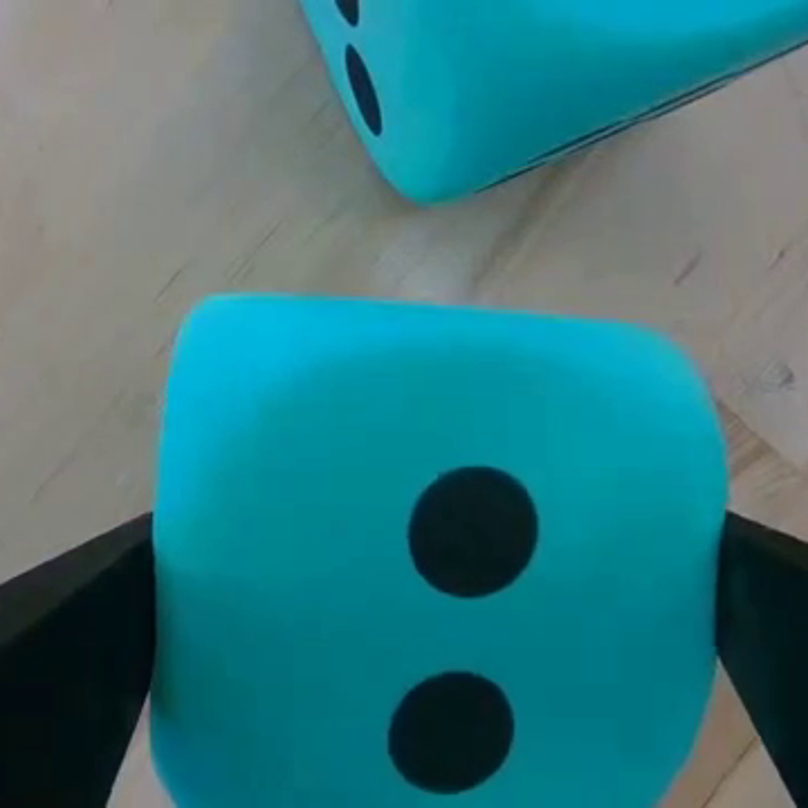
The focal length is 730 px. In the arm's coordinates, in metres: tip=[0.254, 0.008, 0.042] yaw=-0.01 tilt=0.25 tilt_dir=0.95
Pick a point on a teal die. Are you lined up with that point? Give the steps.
Teal die: at (434, 539)
Going straight down, the gripper lands at: (439, 537)
Error right in the image ≈ -0.005 m
Error up in the image ≈ 0.006 m
Image right, in the arm's axes = (cos(yaw), sin(yaw)) = (cos(-0.01), sin(-0.01)) = (1.000, -0.010)
Image up, in the arm's axes = (-sin(yaw), cos(yaw)) = (0.010, 1.000)
Move = error right · image right + error up · image up = -0.005 · (1.000, -0.010) + 0.006 · (0.010, 1.000) = (-0.005, 0.006) m
Goal = tip + move = (0.254, 0.008) + (-0.005, 0.006) = (0.249, 0.014) m
Length of the move = √((-0.005)² + 0.006²) = 0.008 m
Lined up (within 0.02 m)? 0.008 < 0.02, so yes
